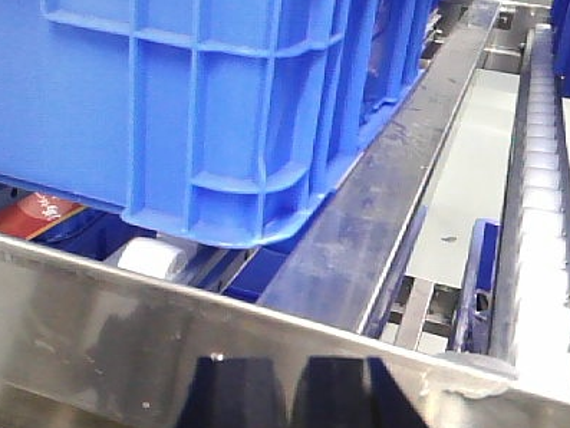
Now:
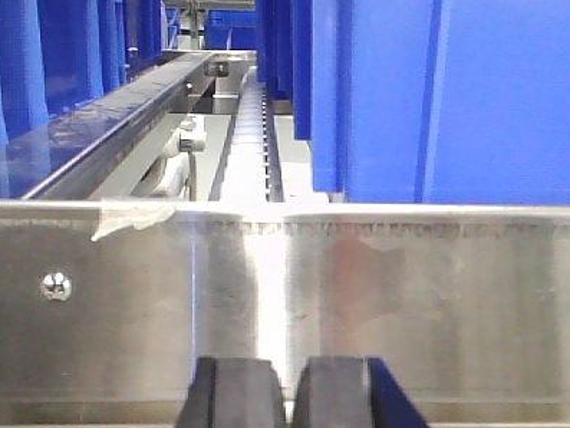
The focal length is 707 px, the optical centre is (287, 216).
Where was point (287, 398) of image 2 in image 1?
out of view
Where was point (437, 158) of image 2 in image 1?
out of view
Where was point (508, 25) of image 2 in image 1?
out of view
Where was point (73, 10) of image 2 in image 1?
[394, 13]
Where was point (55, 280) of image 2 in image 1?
hidden
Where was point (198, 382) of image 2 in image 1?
on the gripper
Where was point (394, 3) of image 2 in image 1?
out of view
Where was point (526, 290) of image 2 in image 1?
out of view
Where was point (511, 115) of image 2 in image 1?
out of view
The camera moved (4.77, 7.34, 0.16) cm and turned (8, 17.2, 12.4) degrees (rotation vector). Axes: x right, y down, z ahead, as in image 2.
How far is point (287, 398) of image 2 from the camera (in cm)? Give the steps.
Match in image 1: out of view, so can't triangulate
Estimated depth ≈ 26.9 cm
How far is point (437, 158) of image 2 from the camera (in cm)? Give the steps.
Match in image 1: out of view, so can't triangulate
Estimated depth ≈ 24.4 cm
